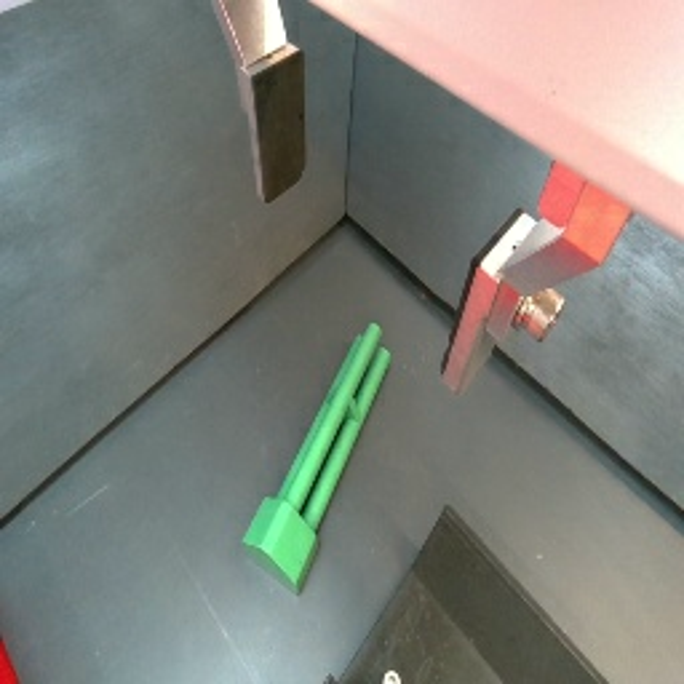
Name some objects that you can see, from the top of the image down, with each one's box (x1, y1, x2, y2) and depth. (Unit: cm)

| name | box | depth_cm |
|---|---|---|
| green plastic part | [243, 323, 390, 593] | 24.3 |
| black tray | [339, 508, 607, 684] | 24.7 |

